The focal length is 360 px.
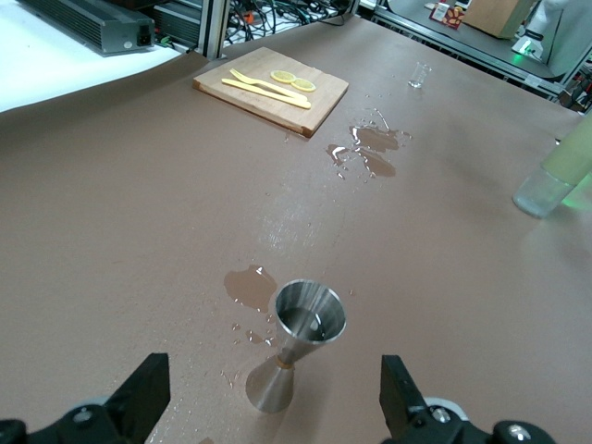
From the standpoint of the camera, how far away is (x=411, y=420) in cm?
11.0

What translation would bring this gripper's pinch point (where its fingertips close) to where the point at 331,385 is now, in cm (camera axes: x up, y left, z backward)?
(-8.0, -3.9, -15.4)

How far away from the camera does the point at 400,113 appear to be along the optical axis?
34.87 inches

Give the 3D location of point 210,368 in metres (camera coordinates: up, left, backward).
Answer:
(-0.119, 0.074, -0.297)

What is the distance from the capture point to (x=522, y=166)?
0.87 meters

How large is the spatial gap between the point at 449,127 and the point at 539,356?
651mm

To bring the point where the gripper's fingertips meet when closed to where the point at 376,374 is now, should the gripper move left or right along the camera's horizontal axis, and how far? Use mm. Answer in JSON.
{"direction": "right", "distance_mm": 84}

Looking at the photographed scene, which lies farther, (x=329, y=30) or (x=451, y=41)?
(x=451, y=41)

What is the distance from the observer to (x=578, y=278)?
1.865 ft

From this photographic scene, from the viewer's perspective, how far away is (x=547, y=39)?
95.69 inches

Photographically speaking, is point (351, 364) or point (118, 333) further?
point (351, 364)

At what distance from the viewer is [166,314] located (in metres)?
0.32

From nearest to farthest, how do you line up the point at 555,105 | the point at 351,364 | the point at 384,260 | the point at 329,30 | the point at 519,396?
1. the point at 351,364
2. the point at 519,396
3. the point at 384,260
4. the point at 329,30
5. the point at 555,105

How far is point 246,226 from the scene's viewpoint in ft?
1.42

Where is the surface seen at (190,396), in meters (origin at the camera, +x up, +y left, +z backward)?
(-0.133, 0.085, -0.277)

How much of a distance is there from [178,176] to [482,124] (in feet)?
2.99

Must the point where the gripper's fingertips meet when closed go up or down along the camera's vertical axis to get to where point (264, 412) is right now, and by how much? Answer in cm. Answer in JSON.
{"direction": "down", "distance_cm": 8.7}

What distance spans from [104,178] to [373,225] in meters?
0.35

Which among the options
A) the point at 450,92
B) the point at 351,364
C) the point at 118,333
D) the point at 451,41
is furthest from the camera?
the point at 451,41

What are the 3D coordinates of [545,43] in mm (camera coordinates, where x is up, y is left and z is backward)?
(1251, -1691, -2445)

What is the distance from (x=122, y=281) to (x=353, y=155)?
1.468 feet

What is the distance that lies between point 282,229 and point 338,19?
1.39 m

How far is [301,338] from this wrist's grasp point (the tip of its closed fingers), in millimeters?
54

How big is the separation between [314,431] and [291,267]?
0.558ft

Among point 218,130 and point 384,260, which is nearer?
point 384,260

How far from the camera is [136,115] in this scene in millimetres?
539

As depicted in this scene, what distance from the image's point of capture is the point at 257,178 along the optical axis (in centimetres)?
51.2
